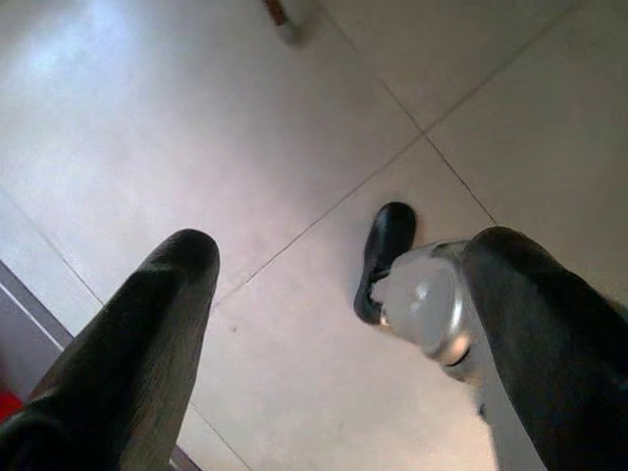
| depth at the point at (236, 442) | 67.3 cm. |
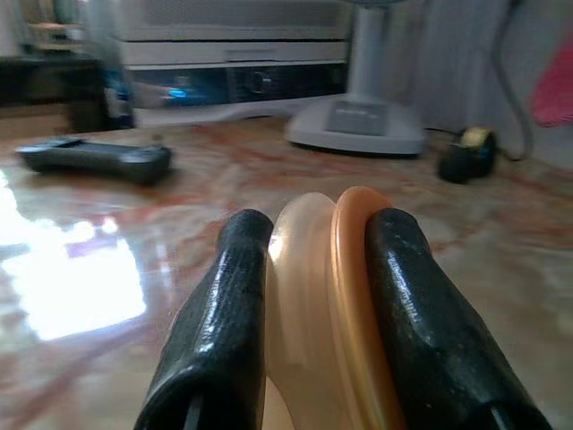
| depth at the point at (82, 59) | 82.0 cm. |
